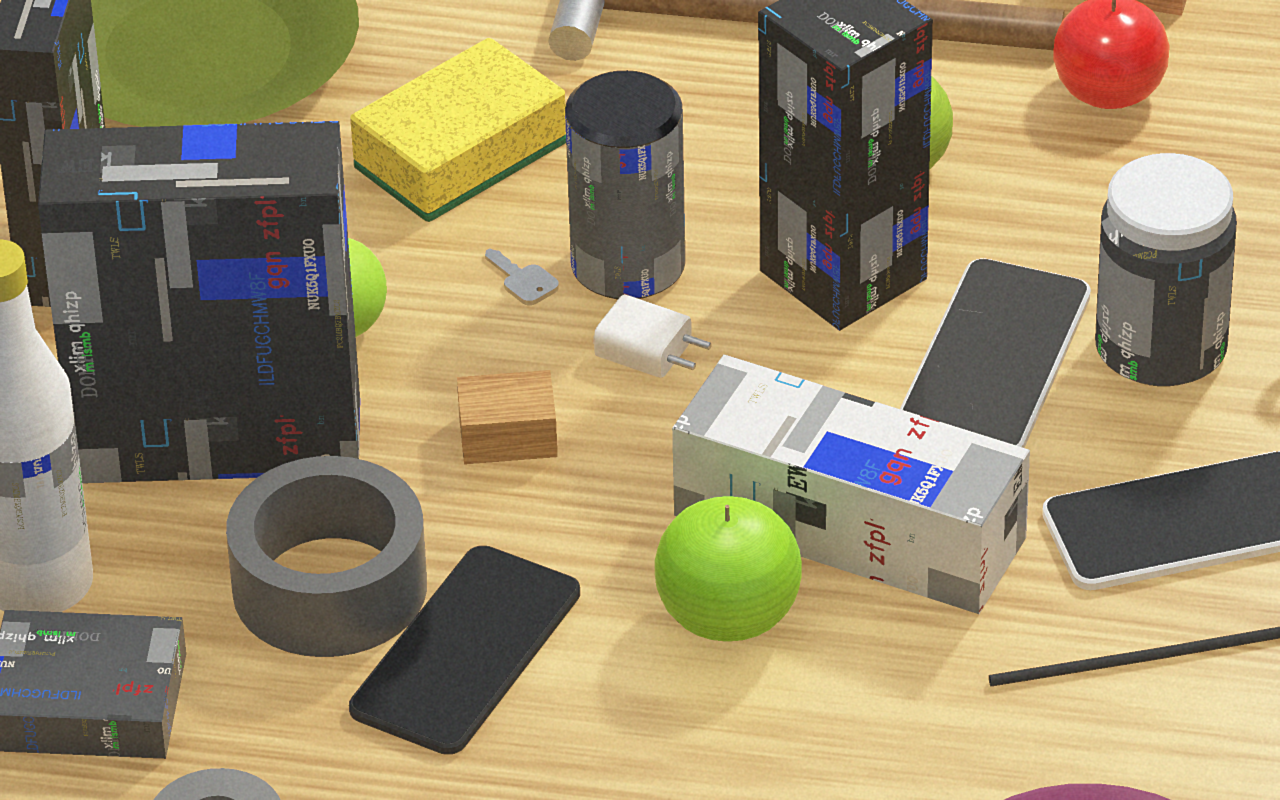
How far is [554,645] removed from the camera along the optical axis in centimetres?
289.3

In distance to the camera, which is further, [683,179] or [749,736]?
[683,179]

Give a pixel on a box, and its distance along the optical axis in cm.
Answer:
(858,480), 288.4 cm

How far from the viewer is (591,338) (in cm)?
307.1

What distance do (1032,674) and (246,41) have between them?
701 mm

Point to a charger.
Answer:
(645,337)

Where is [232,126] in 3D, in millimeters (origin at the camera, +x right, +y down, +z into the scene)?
(-218, -146, 2895)

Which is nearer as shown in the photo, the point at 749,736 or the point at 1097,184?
the point at 749,736

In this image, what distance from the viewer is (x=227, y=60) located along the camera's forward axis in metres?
3.25

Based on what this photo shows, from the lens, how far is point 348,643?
2.88 meters

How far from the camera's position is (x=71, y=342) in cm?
291.9

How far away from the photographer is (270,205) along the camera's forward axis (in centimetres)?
285.7

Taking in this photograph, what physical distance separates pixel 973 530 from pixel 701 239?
13.54 inches

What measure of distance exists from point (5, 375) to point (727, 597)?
394mm

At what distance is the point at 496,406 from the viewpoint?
2988mm

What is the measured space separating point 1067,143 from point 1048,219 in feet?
0.23

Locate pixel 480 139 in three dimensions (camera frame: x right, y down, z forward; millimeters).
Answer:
(-92, -151, 3140)

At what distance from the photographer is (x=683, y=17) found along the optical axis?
10.765 feet
